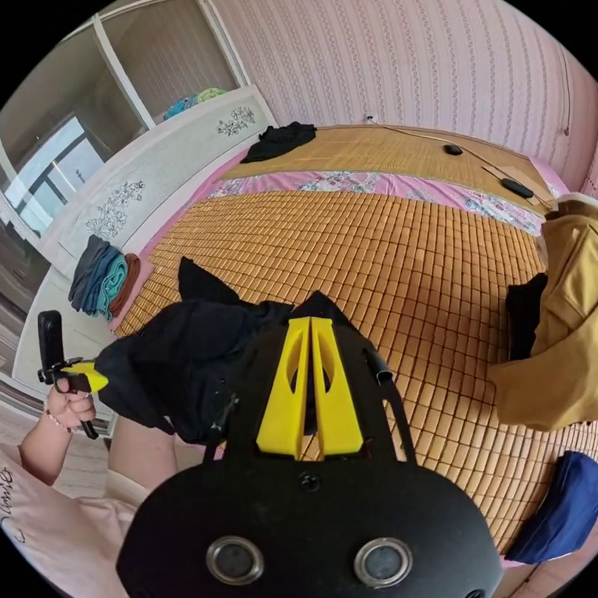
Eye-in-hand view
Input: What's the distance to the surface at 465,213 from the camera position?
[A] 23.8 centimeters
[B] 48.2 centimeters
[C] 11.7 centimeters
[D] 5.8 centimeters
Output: B
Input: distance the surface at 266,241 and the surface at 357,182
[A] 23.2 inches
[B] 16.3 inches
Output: B
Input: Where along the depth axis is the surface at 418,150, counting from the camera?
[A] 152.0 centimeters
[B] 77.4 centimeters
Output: B
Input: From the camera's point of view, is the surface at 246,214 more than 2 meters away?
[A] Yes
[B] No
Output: B
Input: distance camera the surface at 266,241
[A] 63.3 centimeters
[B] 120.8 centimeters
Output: A
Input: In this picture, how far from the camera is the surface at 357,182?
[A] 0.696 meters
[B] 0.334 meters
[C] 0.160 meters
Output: A
